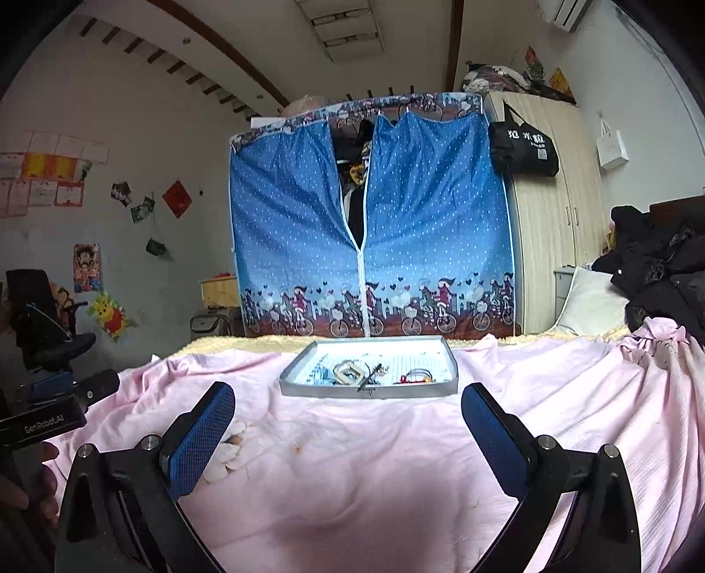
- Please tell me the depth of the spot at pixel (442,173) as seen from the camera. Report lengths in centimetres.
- The spot at pixel (442,173) has a depth from the camera of 116.0 centimetres.
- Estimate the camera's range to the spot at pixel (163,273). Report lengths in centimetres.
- The distance between the lens and the spot at pixel (163,273) is 210.5 centimetres.
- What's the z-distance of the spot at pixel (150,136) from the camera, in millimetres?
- The spot at pixel (150,136) sits 1732 millimetres from the camera.
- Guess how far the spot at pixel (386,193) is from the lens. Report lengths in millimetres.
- In camera coordinates, the spot at pixel (386,193) has a depth of 1249 millimetres.
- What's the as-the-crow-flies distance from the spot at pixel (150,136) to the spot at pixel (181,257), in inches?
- The Euclidean distance from the spot at pixel (150,136) to the spot at pixel (181,257) measures 53.2 inches.
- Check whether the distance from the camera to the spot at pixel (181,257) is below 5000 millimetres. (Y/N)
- Y.
